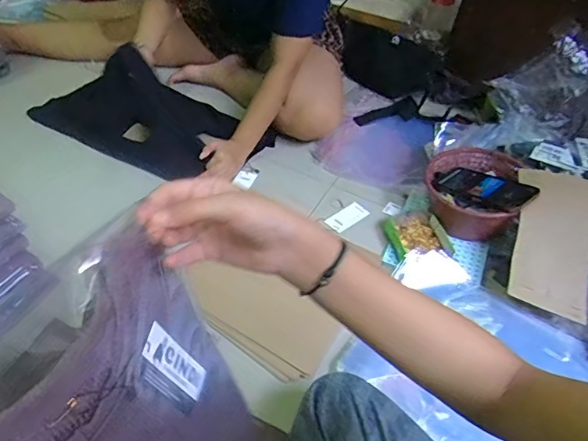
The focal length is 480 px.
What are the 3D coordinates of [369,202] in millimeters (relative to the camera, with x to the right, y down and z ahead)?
(149, -35, 968)

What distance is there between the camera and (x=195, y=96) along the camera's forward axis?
1.220 m

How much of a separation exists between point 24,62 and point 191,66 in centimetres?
44.8

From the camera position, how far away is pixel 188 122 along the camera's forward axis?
106.5 centimetres

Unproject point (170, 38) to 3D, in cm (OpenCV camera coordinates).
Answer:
(-30.6, -44.8, 116.0)

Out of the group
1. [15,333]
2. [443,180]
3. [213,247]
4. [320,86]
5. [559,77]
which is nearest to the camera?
[213,247]

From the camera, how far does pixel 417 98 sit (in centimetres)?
120.8

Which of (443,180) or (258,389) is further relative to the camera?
(443,180)

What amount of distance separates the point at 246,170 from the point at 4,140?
738mm

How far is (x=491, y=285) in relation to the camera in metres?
0.823

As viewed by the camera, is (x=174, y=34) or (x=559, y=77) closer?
(x=559, y=77)

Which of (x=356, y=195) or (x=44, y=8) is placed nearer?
(x=356, y=195)

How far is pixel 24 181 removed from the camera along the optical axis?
1317 mm

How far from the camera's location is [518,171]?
864 millimetres

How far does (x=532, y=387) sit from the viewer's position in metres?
0.348

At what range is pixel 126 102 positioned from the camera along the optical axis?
40.19 inches

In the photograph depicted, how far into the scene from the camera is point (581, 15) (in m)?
0.888

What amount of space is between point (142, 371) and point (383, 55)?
1074 mm

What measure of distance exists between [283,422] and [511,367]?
1.218 feet

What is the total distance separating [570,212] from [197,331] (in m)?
0.730

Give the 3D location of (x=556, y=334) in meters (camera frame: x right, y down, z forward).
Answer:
(0.397, 0.173, 0.762)

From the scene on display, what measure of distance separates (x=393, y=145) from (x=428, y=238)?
1.053 feet

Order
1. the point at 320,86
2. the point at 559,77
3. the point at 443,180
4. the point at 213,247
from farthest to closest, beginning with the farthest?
the point at 320,86 > the point at 443,180 > the point at 559,77 > the point at 213,247
